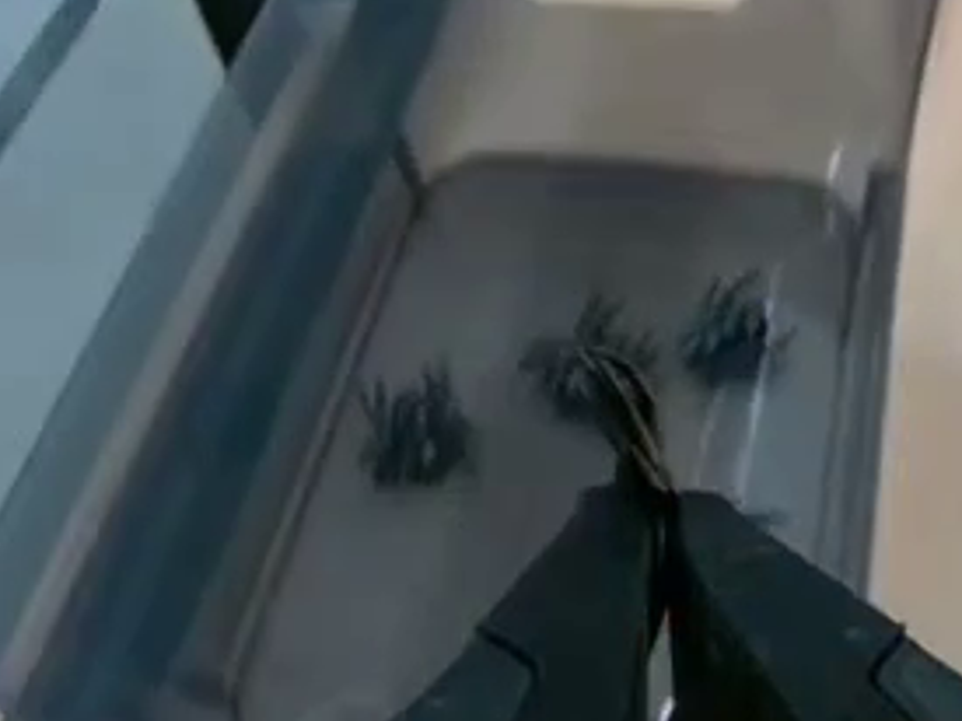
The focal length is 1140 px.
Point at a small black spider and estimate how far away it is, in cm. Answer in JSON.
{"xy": [418, 449], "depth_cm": 27.0}
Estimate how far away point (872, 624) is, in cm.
7.6
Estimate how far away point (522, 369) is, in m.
0.277
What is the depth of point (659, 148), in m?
0.303
